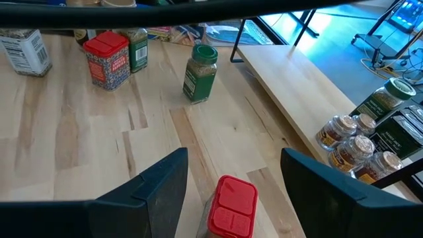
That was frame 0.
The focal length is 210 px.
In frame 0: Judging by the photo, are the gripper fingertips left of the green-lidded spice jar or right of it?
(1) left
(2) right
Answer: (1) left
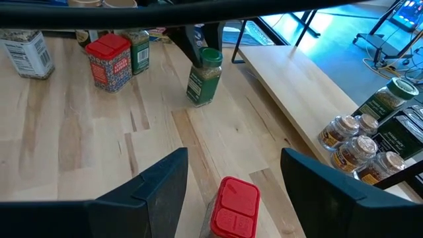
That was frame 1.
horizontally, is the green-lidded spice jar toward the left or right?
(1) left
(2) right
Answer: (2) right
